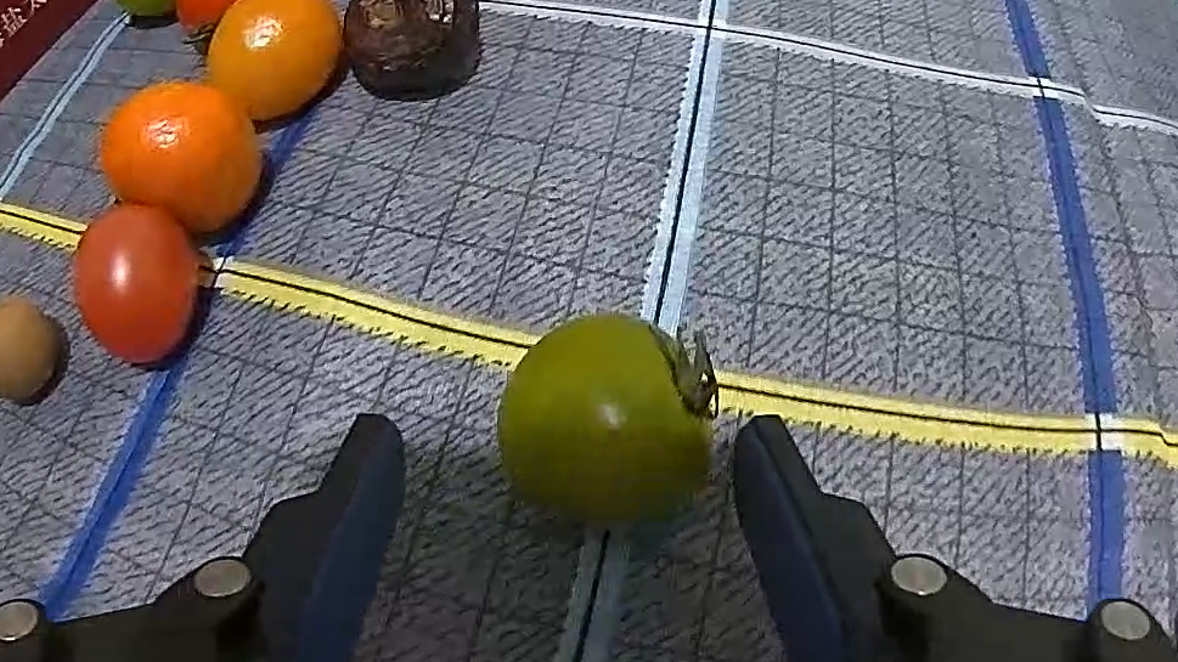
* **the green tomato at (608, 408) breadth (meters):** 0.034
